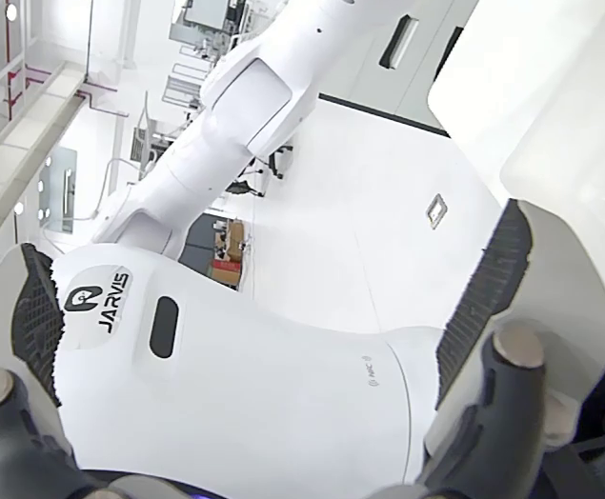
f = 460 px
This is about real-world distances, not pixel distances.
distance from pixel (x=75, y=182) to pixel (x=153, y=443) is roughly 20.0 ft
The estimated depth of pixel (x=153, y=443) from the camera is 1.2 ft.
Pixel (x=430, y=299) appears at a camera distance of 6.7 ft.
